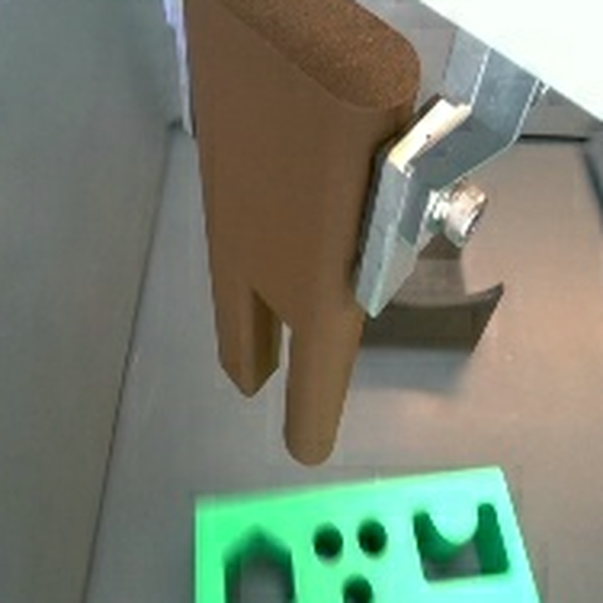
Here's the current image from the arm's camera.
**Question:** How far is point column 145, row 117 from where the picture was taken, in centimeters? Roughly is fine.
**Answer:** Around 56 centimeters.

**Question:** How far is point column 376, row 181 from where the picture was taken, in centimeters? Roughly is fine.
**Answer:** Around 11 centimeters.

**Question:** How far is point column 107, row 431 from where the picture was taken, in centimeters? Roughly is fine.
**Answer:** Around 42 centimeters.

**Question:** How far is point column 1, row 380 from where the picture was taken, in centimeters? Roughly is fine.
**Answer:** Around 36 centimeters.

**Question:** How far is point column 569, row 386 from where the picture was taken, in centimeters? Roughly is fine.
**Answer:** Around 48 centimeters.

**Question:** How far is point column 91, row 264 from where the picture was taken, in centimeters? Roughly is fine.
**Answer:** Around 45 centimeters.

